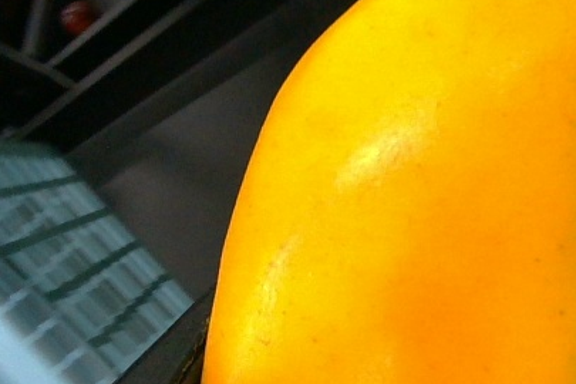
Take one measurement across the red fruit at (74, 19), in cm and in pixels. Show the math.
Actual size ≈ 6.0 cm
Opposite edges: (65, 29), (90, 4)
Size in pixels = √((90 - 65)² + (29 - 4)²) = 35 px
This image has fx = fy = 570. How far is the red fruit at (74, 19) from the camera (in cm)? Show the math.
Distance from the camera = focal length · actual size / size in pixels = 570 · 6.0 / 35 = 97.7 cm
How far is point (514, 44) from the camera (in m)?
0.06
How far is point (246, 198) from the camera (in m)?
0.07
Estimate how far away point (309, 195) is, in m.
0.07
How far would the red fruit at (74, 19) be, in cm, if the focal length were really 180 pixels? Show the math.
Distance from the camera = focal length · actual size / size in pixels = 180 · 6.0 / 35 = 30.9 cm
